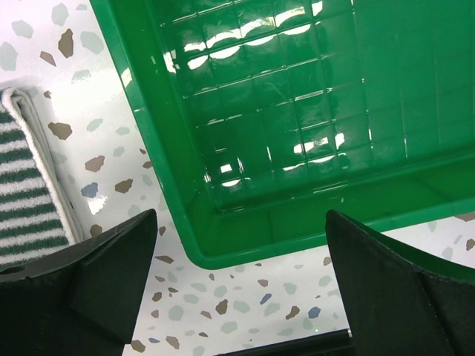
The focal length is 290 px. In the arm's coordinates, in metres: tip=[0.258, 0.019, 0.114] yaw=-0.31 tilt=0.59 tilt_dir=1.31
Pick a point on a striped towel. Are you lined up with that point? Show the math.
Striped towel: at (38, 222)
Spot straight below the gripper: (246, 168)
Offset right in the picture ≈ -0.184 m
Offset up in the picture ≈ -0.046 m
Picture right, in the arm's axes = (cos(yaw), sin(yaw)) = (cos(-0.31), sin(-0.31)) = (0.952, -0.305)
Picture up, in the arm's axes = (-sin(yaw), cos(yaw)) = (0.305, 0.952)
Move = offset right * picture right + offset up * picture up = -0.184 * (0.952, -0.305) + (-0.046) * (0.305, 0.952) = (-0.189, 0.012) m
Target = tip + move = (0.258, 0.019) + (-0.189, 0.012) = (0.069, 0.031) m
Distance to move = sqrt((-0.189)^2 + 0.012^2) = 0.189 m
Lined up (within 0.02 m)? 0.189 >= 0.02, so no
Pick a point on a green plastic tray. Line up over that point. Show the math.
Green plastic tray: at (283, 111)
Spot straight below the gripper: (246, 168)
Offset right in the picture ≈ 0.030 m
Offset up in the picture ≈ 0.048 m
Picture right, in the arm's axes = (cos(yaw), sin(yaw)) = (cos(-0.31), sin(-0.31)) = (0.952, -0.305)
Picture up, in the arm's axes = (-sin(yaw), cos(yaw)) = (0.305, 0.952)
Move = offset right * picture right + offset up * picture up = 0.030 * (0.952, -0.305) + 0.048 * (0.305, 0.952) = (0.043, 0.037) m
Target = tip + move = (0.258, 0.019) + (0.043, 0.037) = (0.301, 0.056) m
Distance to move = sqrt(0.043^2 + 0.037^2) = 0.057 m
Lined up to begin with (within 0.02 m)? 0.057 >= 0.02, so no
